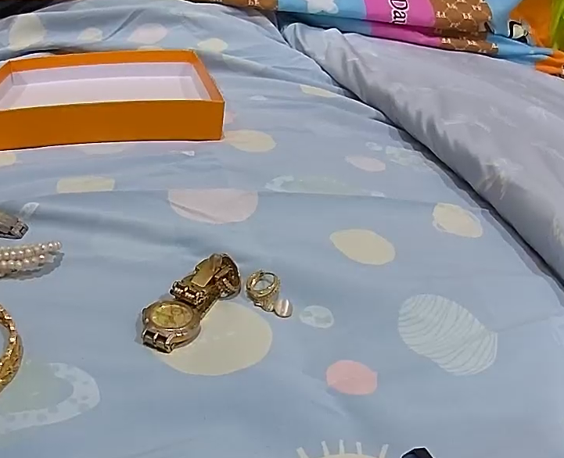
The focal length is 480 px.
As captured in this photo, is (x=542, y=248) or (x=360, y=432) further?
(x=542, y=248)

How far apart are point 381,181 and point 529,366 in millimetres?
170

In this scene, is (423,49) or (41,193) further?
(423,49)

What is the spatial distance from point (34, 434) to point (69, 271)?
0.289 ft

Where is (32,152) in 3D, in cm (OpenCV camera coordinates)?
(-17.4, -6.1, 31.3)

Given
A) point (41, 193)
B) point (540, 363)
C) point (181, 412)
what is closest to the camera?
point (181, 412)

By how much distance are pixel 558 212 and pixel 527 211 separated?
0.073ft

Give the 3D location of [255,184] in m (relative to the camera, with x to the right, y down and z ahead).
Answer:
(-0.016, -0.027, 0.298)

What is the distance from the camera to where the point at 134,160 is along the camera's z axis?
31.1cm

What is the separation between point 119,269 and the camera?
209mm

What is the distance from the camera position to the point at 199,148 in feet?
1.110

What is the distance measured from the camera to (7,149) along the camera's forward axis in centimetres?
31.5

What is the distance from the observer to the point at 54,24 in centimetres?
55.8

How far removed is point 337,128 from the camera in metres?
0.414

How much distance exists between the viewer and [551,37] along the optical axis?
85.8 centimetres

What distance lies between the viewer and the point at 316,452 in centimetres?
14.4

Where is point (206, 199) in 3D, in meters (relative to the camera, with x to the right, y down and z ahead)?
(-0.041, -0.017, 0.270)

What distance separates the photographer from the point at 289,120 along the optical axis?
41.4 cm

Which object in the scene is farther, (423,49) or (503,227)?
(423,49)

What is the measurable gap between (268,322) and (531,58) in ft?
2.788

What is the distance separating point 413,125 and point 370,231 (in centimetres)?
18.4

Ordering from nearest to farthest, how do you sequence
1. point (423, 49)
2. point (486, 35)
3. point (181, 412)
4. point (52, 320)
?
point (181, 412) < point (52, 320) < point (423, 49) < point (486, 35)

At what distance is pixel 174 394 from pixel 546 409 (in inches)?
6.03
